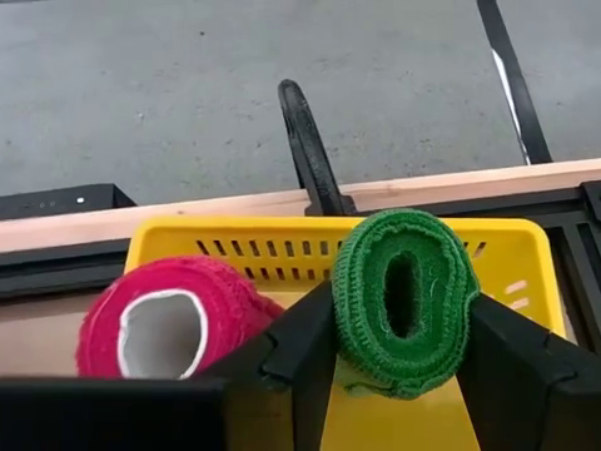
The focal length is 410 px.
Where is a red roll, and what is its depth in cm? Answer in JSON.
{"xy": [182, 308], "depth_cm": 9.3}
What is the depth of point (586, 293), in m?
0.184
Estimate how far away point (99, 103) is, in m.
1.257
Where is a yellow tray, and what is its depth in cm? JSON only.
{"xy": [279, 249], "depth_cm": 16.4}
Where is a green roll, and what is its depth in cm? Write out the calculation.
Location: (405, 281)
Opposite edges: (389, 395), (416, 211)
Span in the image = sqrt((416 - 389)^2 + (395 - 211)^2) = 186 px
Actual span: about 4.1 cm
Distance from the camera = focal length * actual span / span in the image = 410 * 4.1 / 186 = 9.0 cm
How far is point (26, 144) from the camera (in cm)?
119.6
